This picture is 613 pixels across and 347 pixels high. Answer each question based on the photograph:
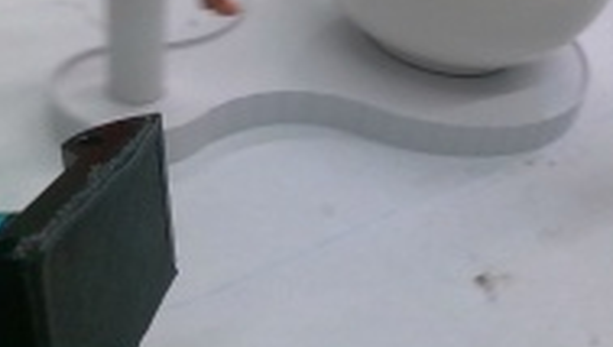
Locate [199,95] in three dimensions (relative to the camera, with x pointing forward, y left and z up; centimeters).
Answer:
(26.4, 3.9, 2.9)

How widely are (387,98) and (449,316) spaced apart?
0.324 ft

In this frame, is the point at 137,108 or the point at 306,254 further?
the point at 137,108

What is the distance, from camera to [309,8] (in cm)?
33.2

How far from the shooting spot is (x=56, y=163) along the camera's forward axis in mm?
244

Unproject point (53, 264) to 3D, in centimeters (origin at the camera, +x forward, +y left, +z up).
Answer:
(7.1, 2.4, -0.9)

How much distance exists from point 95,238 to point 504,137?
22.9 centimetres

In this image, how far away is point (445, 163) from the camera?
27.8 cm

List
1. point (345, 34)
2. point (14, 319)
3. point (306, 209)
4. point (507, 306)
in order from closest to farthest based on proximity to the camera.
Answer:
point (14, 319) < point (507, 306) < point (306, 209) < point (345, 34)

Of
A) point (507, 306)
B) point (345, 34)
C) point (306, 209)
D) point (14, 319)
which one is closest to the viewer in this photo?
point (14, 319)

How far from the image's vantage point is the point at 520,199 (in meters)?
0.267

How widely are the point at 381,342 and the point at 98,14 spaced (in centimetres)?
20.3

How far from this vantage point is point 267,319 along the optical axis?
20.8cm

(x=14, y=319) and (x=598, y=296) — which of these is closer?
(x=14, y=319)

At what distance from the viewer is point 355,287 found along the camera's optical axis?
0.728 ft

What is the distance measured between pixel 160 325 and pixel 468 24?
0.155 m

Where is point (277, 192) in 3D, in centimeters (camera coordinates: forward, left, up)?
(25.0, 1.0, -0.7)

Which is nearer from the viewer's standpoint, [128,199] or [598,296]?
[128,199]

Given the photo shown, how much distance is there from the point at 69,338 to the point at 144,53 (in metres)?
0.184

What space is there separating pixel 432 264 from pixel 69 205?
173 mm

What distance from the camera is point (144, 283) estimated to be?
9.3 centimetres

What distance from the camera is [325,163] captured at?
266 millimetres

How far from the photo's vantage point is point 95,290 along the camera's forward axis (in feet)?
0.261
